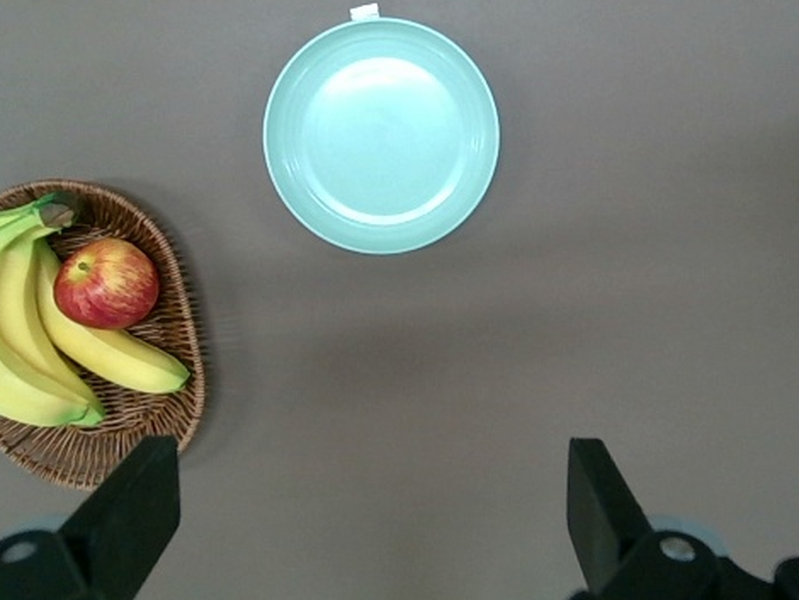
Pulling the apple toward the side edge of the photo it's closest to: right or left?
left
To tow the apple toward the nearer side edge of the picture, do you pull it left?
yes
